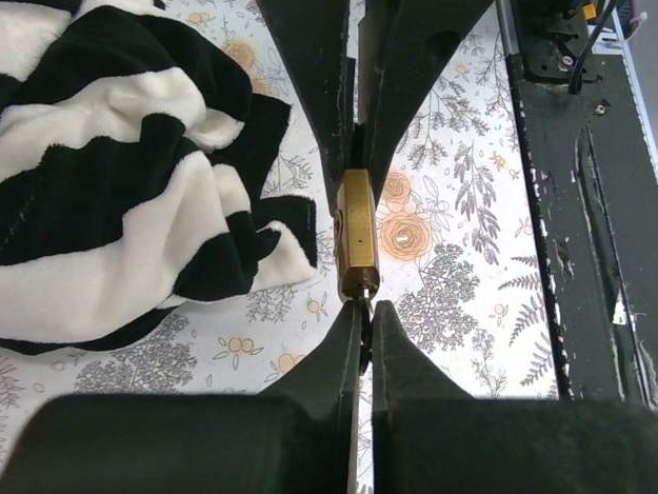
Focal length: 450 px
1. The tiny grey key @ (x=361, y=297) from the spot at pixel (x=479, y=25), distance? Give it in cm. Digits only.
39.1
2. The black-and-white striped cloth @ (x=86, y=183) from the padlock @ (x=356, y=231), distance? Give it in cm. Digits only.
18.7
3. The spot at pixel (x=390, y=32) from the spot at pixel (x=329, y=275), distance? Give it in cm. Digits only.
24.8
